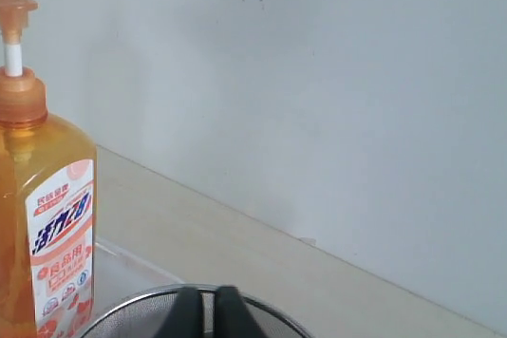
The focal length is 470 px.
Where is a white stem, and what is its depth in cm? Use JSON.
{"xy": [13, 66], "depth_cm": 27.4}
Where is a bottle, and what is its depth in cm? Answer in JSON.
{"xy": [16, 171], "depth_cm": 28.0}
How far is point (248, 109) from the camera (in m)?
0.549
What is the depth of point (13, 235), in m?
0.300
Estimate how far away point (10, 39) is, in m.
0.262
